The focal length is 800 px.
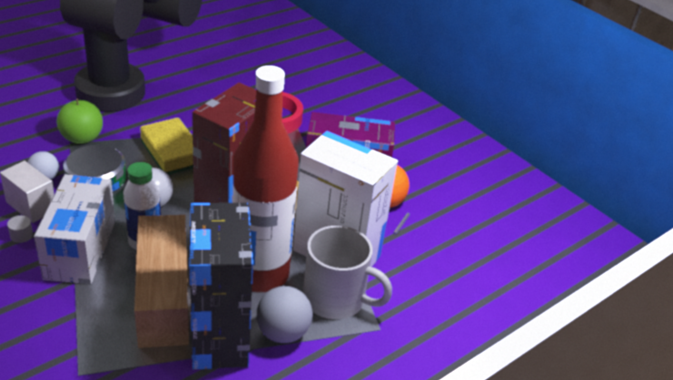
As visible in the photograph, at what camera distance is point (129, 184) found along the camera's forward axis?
3.283 feet

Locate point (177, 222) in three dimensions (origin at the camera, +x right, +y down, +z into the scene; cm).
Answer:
(-20.2, 4.2, 100.9)

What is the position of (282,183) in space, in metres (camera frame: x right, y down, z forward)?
(-0.061, -0.007, 0.912)

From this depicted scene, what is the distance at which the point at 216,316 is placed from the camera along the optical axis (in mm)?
861

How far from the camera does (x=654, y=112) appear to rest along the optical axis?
1.12 m

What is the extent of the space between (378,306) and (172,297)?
9.97 inches

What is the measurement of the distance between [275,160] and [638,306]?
416 millimetres

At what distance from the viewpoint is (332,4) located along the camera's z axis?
160.9 centimetres

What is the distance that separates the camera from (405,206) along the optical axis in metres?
1.18

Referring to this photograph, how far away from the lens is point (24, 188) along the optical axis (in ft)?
3.45

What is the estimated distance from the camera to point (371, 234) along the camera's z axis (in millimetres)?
1013

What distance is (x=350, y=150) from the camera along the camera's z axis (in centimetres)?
99.3

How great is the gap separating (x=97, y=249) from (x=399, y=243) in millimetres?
406

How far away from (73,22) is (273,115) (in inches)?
20.38

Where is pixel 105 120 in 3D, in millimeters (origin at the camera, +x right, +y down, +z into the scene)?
(-372, -113, 1278)

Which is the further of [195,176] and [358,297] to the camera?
[195,176]

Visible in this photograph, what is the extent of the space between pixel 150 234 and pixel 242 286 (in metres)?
0.21

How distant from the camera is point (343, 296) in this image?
3.174ft

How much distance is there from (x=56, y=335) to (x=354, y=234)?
37.6cm
